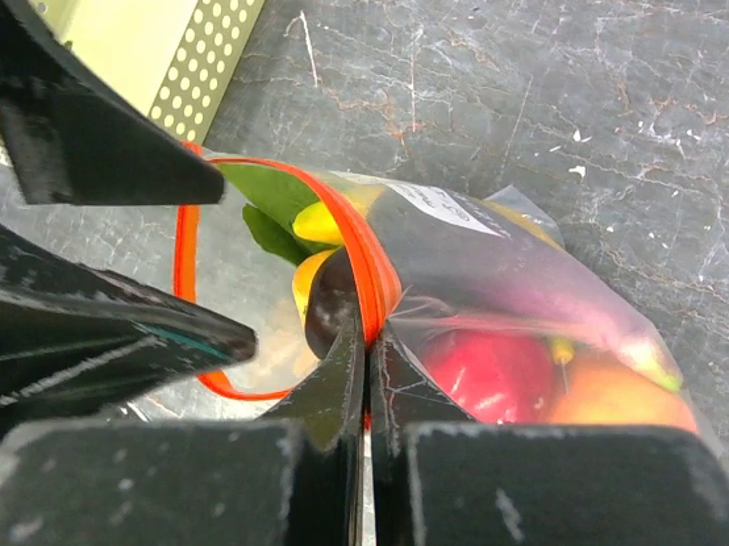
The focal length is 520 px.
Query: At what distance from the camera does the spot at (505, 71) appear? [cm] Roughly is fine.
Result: 37 centimeters
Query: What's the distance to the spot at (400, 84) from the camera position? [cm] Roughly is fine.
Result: 39 centimeters
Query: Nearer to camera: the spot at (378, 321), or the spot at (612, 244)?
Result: the spot at (378, 321)
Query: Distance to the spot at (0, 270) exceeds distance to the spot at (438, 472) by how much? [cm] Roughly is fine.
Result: 7 centimeters
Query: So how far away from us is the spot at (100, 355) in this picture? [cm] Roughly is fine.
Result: 14 centimeters
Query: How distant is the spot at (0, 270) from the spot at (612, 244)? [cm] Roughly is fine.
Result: 34 centimeters
